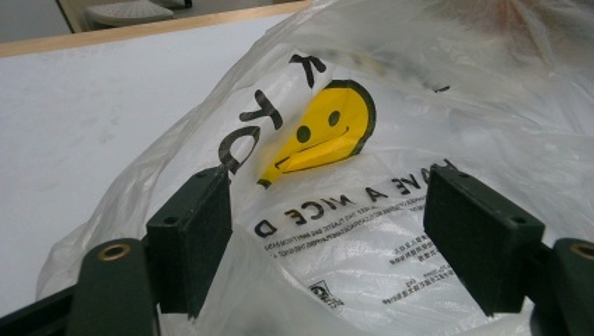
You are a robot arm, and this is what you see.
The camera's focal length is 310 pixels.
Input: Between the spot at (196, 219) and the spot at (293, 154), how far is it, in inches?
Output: Approx. 6.3 inches.
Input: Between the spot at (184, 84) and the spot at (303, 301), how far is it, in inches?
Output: Approx. 9.6 inches.
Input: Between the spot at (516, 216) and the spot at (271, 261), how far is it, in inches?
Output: Approx. 5.5 inches.
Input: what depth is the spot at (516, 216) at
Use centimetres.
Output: Approx. 7.2 centimetres.
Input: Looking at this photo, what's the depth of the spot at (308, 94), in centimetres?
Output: Approx. 18.9 centimetres.
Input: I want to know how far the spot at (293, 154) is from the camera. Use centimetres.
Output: Approx. 23.0 centimetres.
